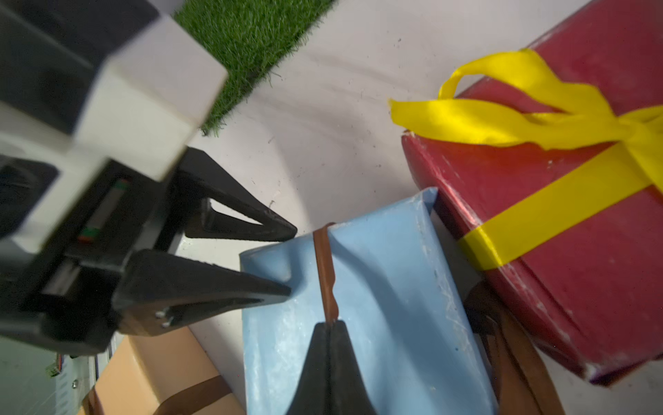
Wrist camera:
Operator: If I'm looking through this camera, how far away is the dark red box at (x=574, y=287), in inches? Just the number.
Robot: 3.9
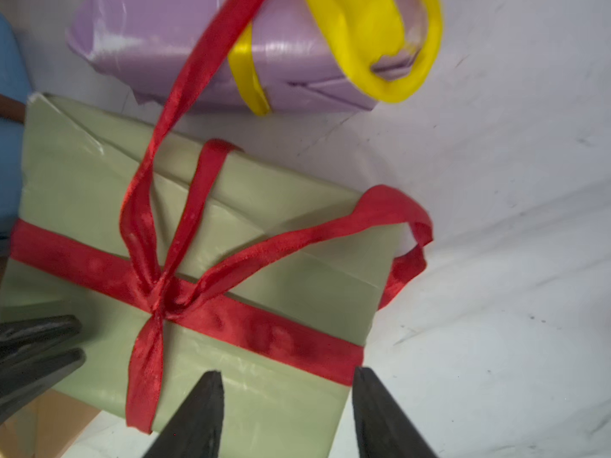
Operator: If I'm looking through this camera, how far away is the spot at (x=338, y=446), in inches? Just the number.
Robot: 7.9
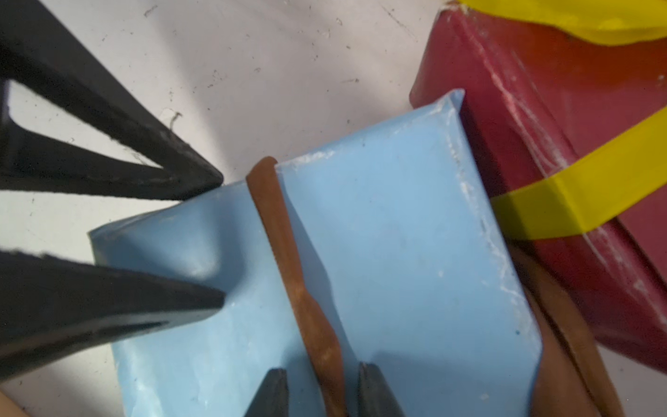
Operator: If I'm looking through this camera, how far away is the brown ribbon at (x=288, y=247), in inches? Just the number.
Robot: 3.9
